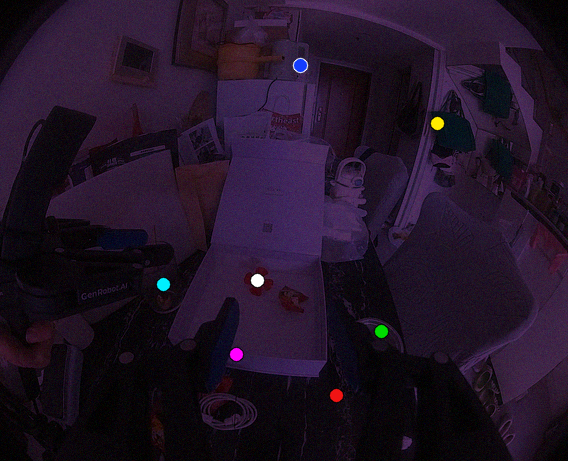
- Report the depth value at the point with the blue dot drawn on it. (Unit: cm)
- 85.2 cm
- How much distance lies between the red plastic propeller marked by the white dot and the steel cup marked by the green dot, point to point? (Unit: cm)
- 24.1 cm
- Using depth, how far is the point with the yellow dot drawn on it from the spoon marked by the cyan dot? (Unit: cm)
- 206.5 cm
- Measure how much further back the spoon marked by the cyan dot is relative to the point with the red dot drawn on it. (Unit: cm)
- 4.1 cm
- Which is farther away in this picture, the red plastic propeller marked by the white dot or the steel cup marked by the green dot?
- The red plastic propeller
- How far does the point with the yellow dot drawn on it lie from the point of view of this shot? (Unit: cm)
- 126.6 cm
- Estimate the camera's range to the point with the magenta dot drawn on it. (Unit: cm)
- 25.5 cm
